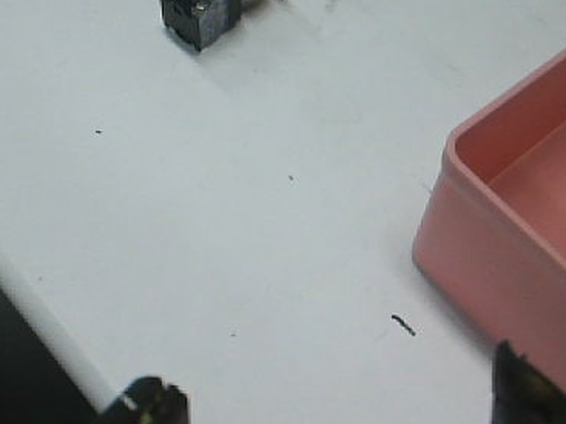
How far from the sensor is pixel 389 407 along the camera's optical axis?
363 mm

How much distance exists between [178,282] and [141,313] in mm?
24

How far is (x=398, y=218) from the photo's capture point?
1.361 feet

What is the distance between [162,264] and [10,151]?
0.10 m

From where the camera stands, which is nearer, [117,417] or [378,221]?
[117,417]

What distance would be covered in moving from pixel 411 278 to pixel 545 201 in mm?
95

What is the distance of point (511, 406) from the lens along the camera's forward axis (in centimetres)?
10.0

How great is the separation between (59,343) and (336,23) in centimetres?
25.6

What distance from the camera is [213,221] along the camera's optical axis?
15.77 inches

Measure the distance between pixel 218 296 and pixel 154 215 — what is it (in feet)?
0.18

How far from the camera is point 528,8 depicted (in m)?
0.51

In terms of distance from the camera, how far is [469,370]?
0.38 m

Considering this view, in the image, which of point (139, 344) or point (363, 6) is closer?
point (139, 344)

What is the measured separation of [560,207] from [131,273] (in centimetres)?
23.9

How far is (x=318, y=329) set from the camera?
378 millimetres

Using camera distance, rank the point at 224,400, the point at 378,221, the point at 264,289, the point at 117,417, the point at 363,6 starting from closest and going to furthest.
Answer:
the point at 117,417, the point at 224,400, the point at 264,289, the point at 378,221, the point at 363,6

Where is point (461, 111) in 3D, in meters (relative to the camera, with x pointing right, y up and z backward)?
(0.108, 0.061, -0.457)

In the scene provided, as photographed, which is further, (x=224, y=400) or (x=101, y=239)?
(x=101, y=239)

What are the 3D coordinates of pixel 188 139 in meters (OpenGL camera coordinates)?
(-0.052, 0.040, -0.423)

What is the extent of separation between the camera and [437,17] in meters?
0.49

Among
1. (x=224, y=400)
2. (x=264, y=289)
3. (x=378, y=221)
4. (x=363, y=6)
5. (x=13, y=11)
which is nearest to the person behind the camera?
(x=224, y=400)

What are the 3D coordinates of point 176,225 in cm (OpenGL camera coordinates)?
(-5.5, -0.7, -39.6)

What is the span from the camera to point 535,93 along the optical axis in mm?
357
